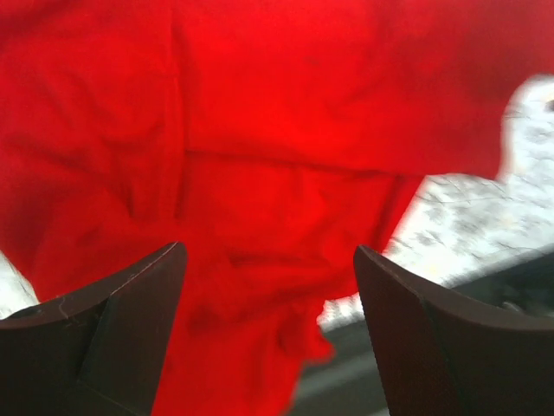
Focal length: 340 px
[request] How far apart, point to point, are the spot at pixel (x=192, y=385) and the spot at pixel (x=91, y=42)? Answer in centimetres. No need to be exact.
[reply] 25 cm
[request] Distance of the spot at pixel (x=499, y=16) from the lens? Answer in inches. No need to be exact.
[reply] 11 in
